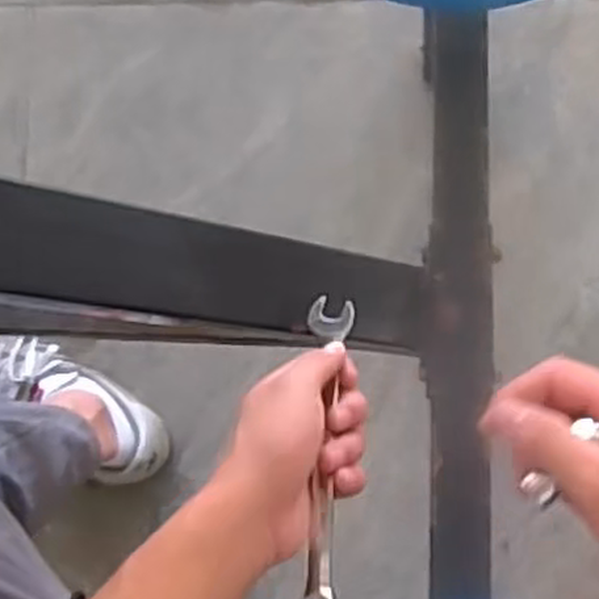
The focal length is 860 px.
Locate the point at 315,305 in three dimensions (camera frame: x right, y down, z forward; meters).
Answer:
(0.011, 0.003, 0.527)

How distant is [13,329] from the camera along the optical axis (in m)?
0.616

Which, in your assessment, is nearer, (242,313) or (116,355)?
(242,313)

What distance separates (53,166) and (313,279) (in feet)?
1.821

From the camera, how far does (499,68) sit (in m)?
0.968

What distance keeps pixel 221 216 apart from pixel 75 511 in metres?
0.346

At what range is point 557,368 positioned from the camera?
15.28 inches

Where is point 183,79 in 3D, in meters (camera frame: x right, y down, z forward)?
(-0.129, -0.251, 0.998)

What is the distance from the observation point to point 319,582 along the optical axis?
461 millimetres

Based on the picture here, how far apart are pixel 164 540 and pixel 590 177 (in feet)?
2.327

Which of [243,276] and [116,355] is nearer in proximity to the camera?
[243,276]

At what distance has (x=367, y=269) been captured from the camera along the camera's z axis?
22.24 inches

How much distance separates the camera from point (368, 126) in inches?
41.46

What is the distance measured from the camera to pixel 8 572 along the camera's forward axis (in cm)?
45.4

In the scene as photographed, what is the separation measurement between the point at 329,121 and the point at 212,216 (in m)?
0.176

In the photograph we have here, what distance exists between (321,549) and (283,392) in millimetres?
88

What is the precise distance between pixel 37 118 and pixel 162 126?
0.487 feet

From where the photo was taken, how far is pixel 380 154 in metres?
1.056

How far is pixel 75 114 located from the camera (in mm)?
1024

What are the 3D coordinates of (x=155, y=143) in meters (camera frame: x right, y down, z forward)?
(-0.158, -0.176, 0.992)
